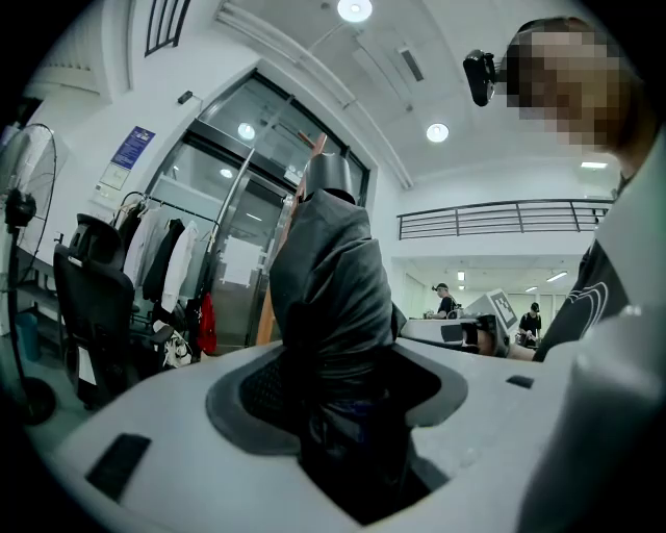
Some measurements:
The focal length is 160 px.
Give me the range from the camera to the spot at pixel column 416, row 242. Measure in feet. 12.1
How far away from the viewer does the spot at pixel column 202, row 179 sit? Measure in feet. 4.5
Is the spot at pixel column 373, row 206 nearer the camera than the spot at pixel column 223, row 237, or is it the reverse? spot at pixel column 223, row 237
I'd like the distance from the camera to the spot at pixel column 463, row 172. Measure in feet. 10.3
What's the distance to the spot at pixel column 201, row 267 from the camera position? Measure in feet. 4.6
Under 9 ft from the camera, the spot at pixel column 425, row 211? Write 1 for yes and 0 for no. 0
